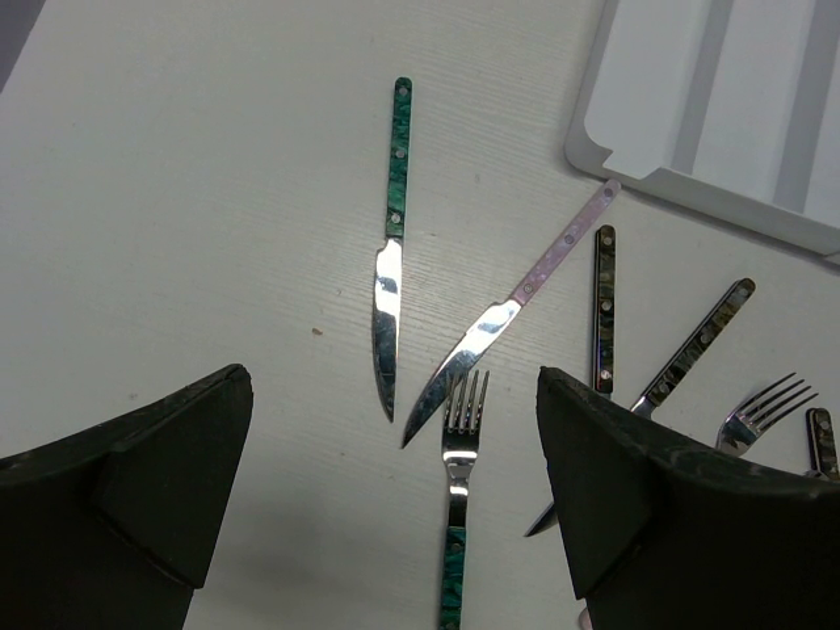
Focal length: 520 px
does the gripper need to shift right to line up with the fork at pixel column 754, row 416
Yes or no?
yes
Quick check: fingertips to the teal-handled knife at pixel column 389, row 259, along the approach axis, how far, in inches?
~6.6 inches
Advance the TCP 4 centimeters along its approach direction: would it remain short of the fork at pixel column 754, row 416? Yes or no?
yes
